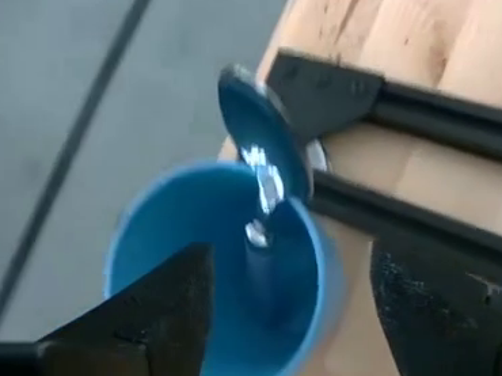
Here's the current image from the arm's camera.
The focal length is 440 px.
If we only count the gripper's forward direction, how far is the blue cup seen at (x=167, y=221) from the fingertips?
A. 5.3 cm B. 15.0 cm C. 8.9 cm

A

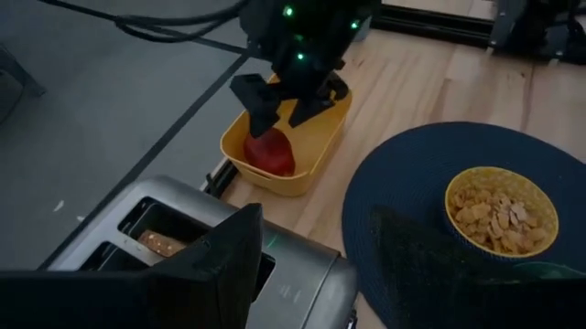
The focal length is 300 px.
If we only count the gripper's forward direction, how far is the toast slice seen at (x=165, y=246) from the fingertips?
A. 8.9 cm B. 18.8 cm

A

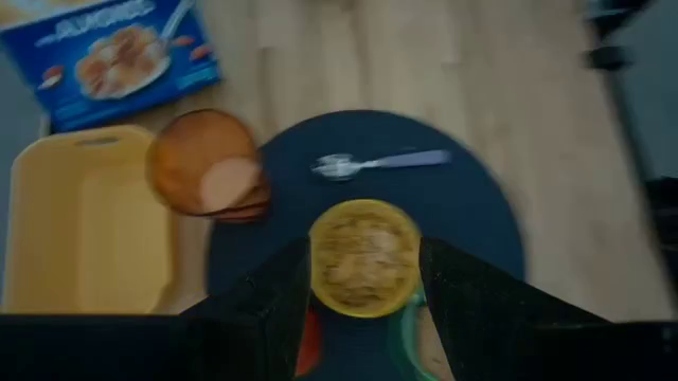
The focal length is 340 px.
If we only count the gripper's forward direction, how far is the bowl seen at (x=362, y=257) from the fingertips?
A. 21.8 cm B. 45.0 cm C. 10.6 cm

A

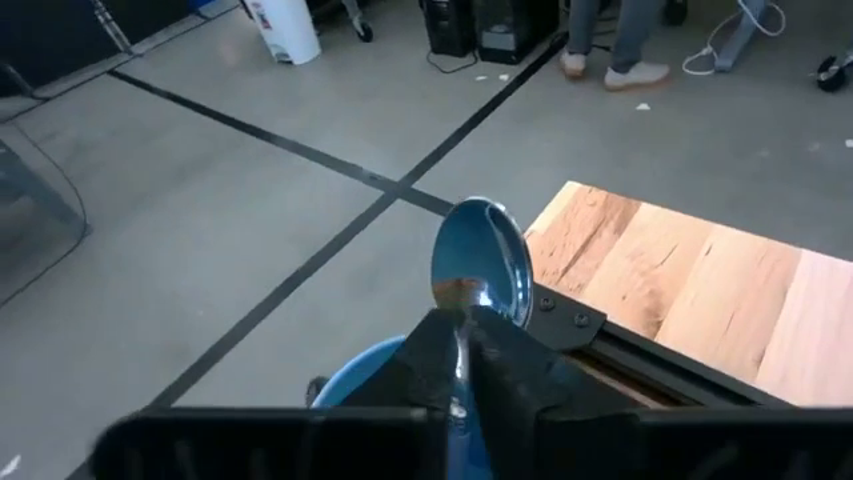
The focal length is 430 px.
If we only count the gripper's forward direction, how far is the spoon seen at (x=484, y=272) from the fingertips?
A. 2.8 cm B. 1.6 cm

B

